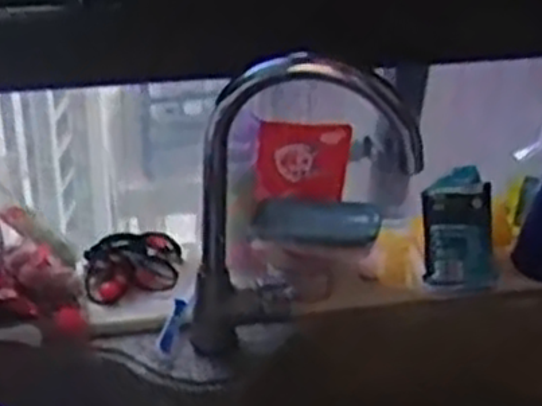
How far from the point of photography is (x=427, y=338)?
110.5 centimetres

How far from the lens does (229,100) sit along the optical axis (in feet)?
3.003

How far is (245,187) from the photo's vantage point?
42.38 inches

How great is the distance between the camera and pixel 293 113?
1.307m

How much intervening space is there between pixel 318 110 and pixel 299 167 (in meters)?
0.226

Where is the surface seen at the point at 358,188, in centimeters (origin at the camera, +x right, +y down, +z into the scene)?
(12.1, -1.9, 134.5)

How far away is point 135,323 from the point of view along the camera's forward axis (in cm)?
103.4

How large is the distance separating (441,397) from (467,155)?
31.6cm

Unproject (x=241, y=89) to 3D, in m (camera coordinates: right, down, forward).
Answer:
(-0.028, -0.105, 0.896)

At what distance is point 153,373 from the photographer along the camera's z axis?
0.994 m

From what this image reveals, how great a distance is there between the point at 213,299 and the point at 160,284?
0.374 ft

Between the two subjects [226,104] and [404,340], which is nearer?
[226,104]

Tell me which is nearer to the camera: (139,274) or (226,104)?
(226,104)

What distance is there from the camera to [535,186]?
1149 mm

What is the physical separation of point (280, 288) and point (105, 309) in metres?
0.201

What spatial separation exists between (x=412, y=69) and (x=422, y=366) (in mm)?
342

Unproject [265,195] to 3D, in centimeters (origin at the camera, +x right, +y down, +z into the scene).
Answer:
(-0.7, -0.8, 108.5)

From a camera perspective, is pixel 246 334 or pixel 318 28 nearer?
pixel 246 334

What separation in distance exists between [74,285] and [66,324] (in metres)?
0.060

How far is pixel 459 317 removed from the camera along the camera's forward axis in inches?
43.17

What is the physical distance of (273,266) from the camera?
3.488 ft

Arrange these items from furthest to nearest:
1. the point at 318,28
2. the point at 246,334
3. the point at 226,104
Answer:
1. the point at 318,28
2. the point at 246,334
3. the point at 226,104

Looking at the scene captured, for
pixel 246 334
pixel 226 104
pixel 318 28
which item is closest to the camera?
pixel 226 104
